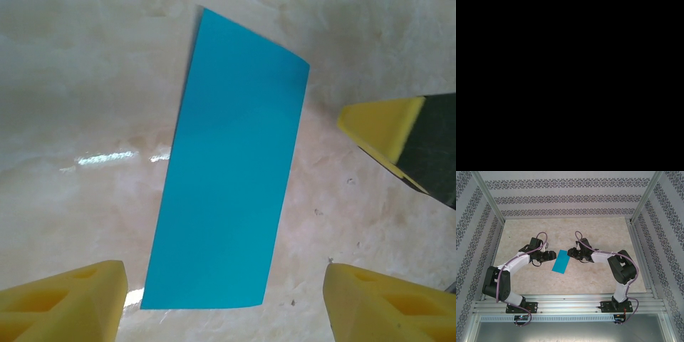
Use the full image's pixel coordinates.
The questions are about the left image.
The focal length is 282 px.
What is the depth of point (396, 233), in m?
0.336
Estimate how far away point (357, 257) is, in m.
0.294
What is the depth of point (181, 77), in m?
0.173
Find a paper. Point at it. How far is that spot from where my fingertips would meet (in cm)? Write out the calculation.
Where the fingertips would meet: at (225, 276), depth ≈ 9.4 cm
Paper: at (228, 172), depth ≈ 19.7 cm
Ahead = object depth − fingertip depth = 19.7 − 9.4 = 10.3 cm
Right of the fingertips ≈ 0.3 cm
Down from the fingertips ≈ -3.5 cm
Straight-line distance = √(ahead² + right² + down²) = √(10.3² + 0.3² + (-3.5)²) = 10.9 cm
